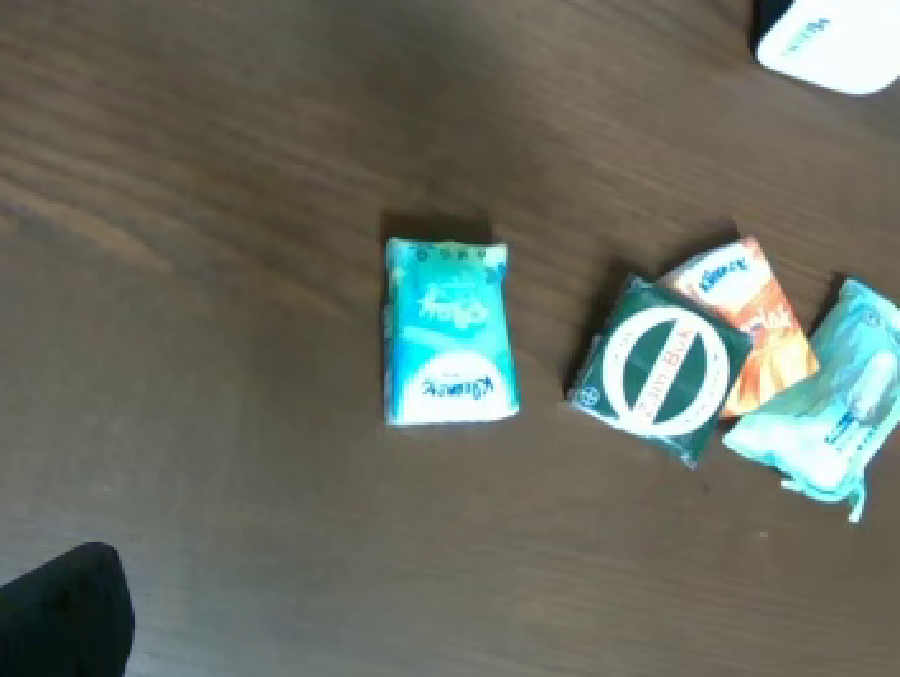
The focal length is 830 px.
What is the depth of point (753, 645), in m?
0.386
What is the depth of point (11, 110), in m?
0.324
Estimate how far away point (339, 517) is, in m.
0.334
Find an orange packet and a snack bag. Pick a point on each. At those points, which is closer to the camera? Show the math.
Orange packet: at (728, 281), depth ≈ 38.9 cm
Snack bag: at (451, 365), depth ≈ 33.0 cm
Depths: 33.0 < 38.9
Answer: snack bag
